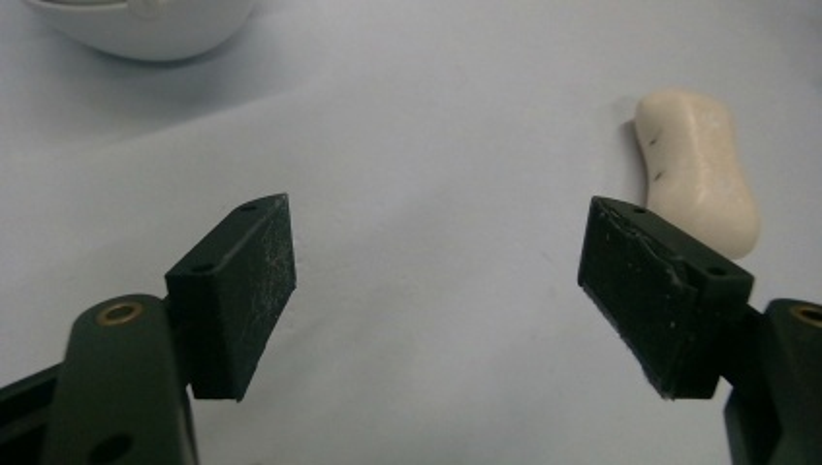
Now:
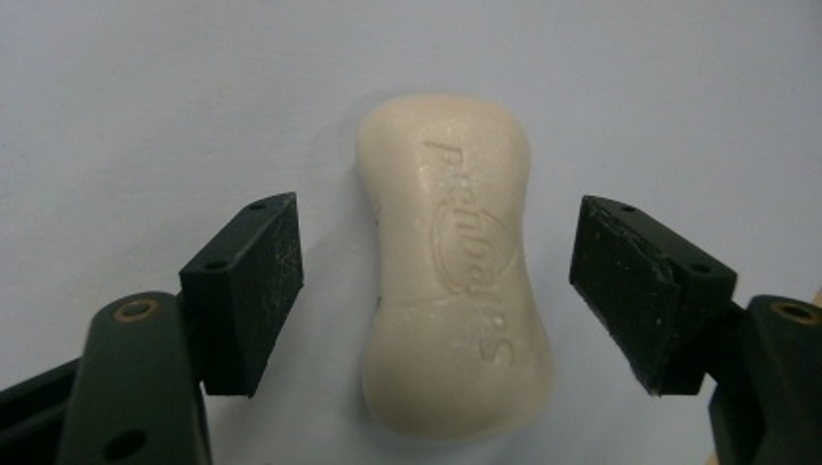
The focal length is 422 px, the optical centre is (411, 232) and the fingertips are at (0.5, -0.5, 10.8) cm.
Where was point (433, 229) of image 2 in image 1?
[698, 139]
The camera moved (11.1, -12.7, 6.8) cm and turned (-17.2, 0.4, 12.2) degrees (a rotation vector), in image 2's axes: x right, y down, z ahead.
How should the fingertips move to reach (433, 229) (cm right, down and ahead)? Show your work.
In image 1: (698, 139)
Lens distortion: small
Corrected for the turn = (698, 139) rotated by (17.2, -0.4, -12.2) degrees = (691, -77)
Parallax in y = -77 - 229 = -306 px
Pixels from centre = -77 - 232 = -309 px
Depth = (focal length * move down - pixels from centre * move ahead) / parallax = (422 * (-12.7) - (-309) * 6.8) / (-306) = (-5359.4 - (-2101.2)) / (-306) = -3258.2 / (-306) = 10.6 cm
Right of the camera = (x - centre x) * depth / focal length = (433 - 411) * 10.6 / 422 = 0.6 cm
Down from the camera = (y - centre y) * depth / focal length = (229 - 232) * 10.6 / 422 = -0.1 cm
Offset = (right, down, depth) - fingertips = (0.6, -0.1, 10.6) - (0.5, -0.5, 10.8) = (0.1, 0.4, -0.2) cm
Between the fingers? yes
